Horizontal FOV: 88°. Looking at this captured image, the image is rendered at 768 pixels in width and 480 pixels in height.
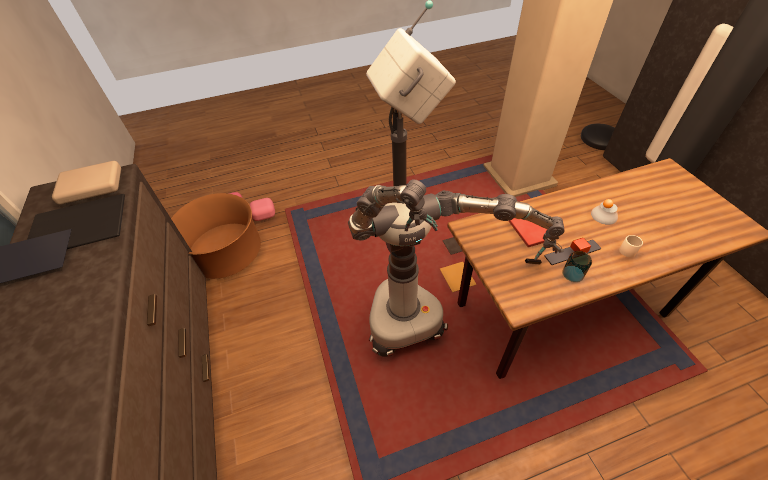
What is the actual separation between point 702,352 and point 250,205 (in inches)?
119.63

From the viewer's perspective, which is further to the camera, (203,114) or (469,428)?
(203,114)

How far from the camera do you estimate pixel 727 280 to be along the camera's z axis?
2544 millimetres

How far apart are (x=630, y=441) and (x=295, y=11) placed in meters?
5.198

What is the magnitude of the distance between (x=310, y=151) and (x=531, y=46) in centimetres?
200.3

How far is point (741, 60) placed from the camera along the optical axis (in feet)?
6.515

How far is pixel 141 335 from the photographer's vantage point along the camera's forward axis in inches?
61.36

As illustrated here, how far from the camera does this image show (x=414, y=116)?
124.8cm

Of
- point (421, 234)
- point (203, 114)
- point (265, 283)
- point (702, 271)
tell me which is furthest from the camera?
point (203, 114)

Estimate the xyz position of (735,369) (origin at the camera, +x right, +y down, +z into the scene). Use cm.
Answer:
(190.6, 70.2, 217.4)

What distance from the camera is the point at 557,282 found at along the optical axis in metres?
1.713

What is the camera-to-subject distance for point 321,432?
6.746 ft

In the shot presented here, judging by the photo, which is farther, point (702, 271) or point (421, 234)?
point (702, 271)

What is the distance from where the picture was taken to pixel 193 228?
2.891 meters

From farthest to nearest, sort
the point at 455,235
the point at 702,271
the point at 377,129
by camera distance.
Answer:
the point at 377,129
the point at 702,271
the point at 455,235

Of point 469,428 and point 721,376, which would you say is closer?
point 469,428

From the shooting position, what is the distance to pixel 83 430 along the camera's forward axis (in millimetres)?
1195

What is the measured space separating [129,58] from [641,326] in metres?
5.582

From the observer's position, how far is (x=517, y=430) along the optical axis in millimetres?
2003

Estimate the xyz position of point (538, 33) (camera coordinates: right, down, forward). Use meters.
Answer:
(0.899, -1.202, 2.332)

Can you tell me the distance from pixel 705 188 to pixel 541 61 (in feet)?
3.653

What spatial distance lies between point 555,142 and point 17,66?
339.0cm

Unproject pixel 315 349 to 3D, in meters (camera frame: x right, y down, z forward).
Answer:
(-0.403, 0.644, 2.359)
